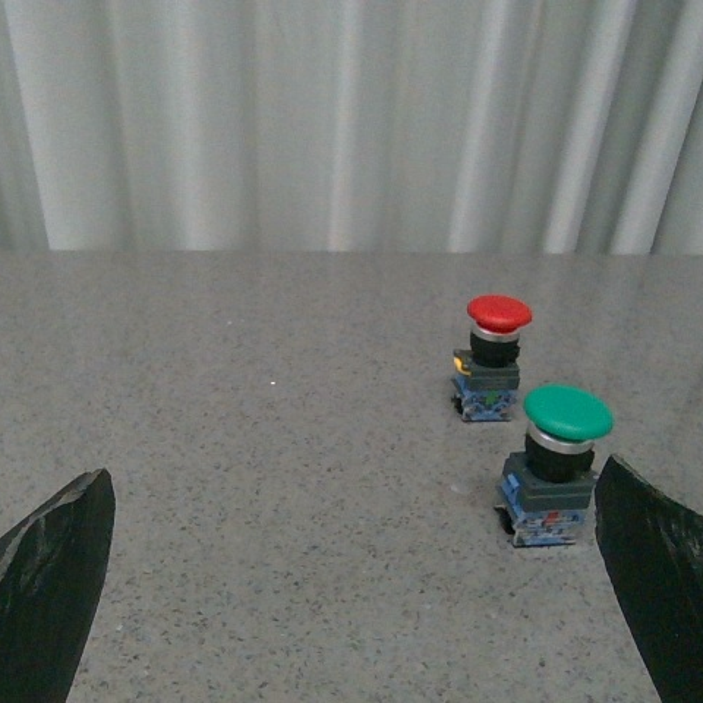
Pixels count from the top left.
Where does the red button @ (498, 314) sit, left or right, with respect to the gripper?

right

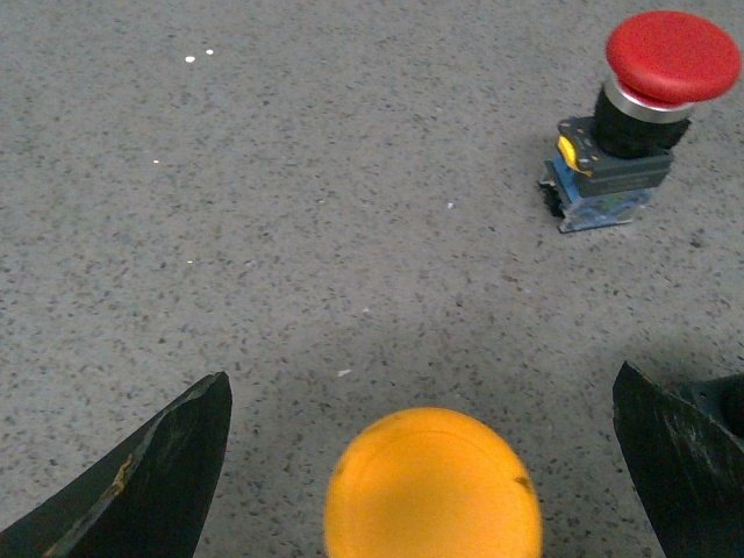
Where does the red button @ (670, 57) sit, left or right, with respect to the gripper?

right

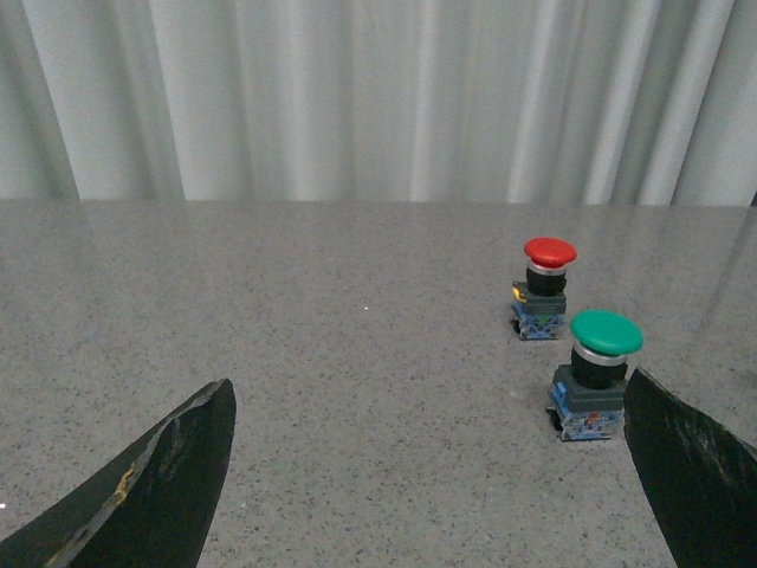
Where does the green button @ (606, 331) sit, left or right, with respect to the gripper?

right

